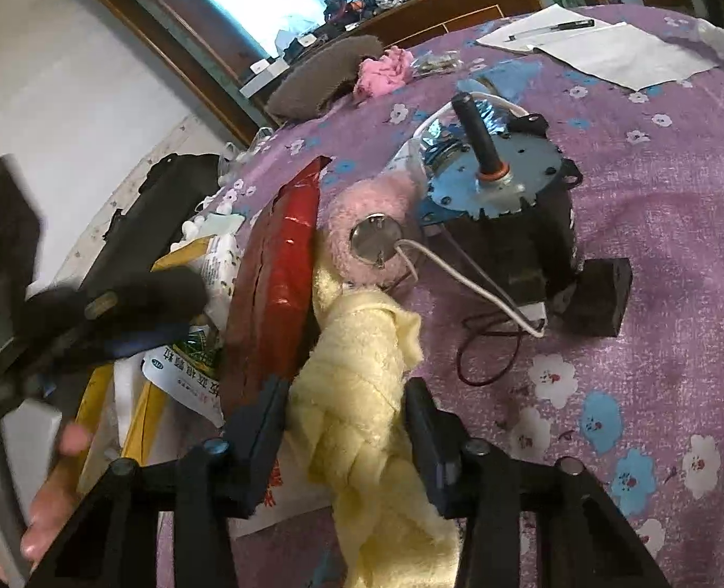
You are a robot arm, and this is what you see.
Looking through the camera, the spot at pixel [251, 548] is about 11.9 cm away.
In this image, the depth of the spot at pixel [148, 184] is roughly 118.3 cm.
Between the spot at pixel [239, 301] and the spot at pixel [250, 88], the greater distance from the camera belongs to the spot at pixel [250, 88].
From the spot at pixel [391, 243] to the spot at pixel [148, 184] it is 150.2 cm.
Of the two, the spot at pixel [391, 243] and the spot at pixel [464, 448], the one nearest the camera is the spot at pixel [464, 448].
